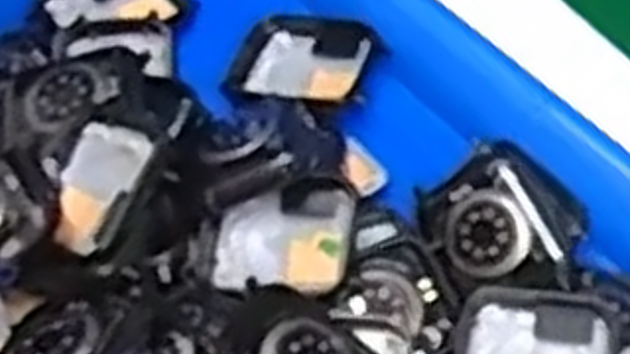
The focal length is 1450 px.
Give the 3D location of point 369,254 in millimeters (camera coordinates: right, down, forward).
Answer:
(15, 21, 397)

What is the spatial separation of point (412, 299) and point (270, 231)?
0.04 m

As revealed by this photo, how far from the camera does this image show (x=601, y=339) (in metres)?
0.38

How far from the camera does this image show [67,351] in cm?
35.5

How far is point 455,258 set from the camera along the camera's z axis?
401 millimetres

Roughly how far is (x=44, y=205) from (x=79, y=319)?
0.04 meters

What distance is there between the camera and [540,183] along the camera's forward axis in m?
0.40

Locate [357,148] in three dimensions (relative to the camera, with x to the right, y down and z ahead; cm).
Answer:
(1.3, -0.9, 43.6)

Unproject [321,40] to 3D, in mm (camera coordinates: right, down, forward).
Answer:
(2, -43, 459)

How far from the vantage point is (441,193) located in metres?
0.41

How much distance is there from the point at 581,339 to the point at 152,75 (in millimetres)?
146

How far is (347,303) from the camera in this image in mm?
386

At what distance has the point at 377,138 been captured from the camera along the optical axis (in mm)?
442

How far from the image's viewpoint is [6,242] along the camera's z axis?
37.9 centimetres

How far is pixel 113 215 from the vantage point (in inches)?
15.35

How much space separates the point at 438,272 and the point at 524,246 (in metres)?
0.03
